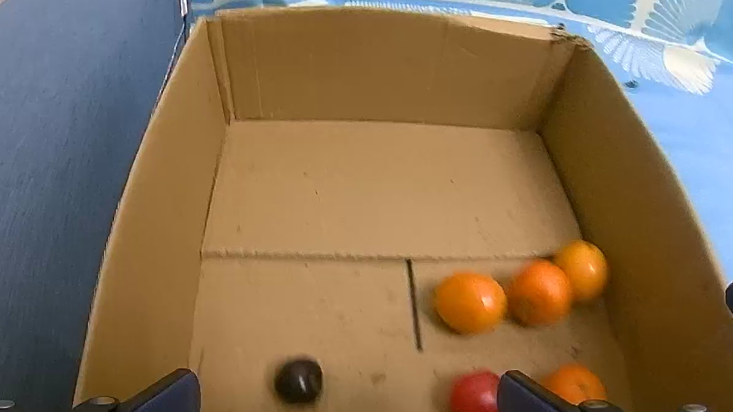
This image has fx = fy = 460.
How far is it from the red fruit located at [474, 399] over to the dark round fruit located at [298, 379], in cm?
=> 8.9 cm
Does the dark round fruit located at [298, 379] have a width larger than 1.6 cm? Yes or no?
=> yes
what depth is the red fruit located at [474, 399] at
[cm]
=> 21.7 cm
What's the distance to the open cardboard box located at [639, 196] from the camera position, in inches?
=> 9.4 in
